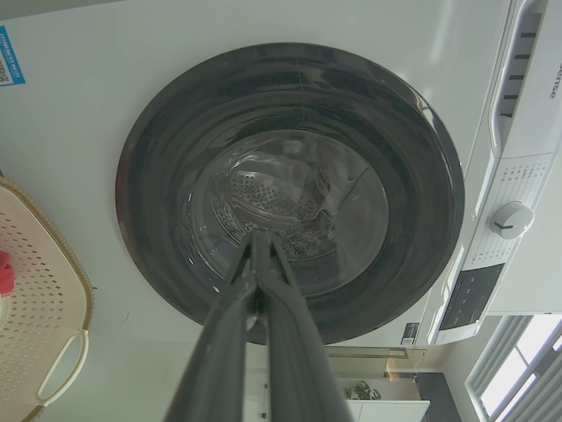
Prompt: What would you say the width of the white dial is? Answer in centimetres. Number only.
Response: 4.7

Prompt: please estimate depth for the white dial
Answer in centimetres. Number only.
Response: 41.5

